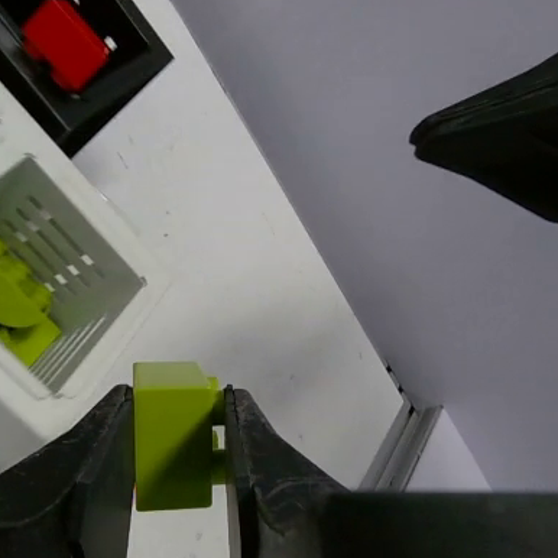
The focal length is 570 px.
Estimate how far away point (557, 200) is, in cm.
22.9
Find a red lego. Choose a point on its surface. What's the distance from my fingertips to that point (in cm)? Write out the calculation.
Where the fingertips would meet: at (181, 400), depth ≈ 14.9 cm
Red lego: at (59, 38), depth ≈ 24.2 cm
Forward = object depth − fingertip depth = 24.2 − 14.9 = 9.3 cm
Right of the fingertips ≈ -5.5 cm
Down from the fingertips ≈ -14.5 cm
Straight-line distance = √(forward² + right² + down²) = √(9.3² + (-5.5)² + (-14.5)²) = 18.1 cm
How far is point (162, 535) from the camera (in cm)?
38.6
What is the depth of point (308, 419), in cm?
52.7
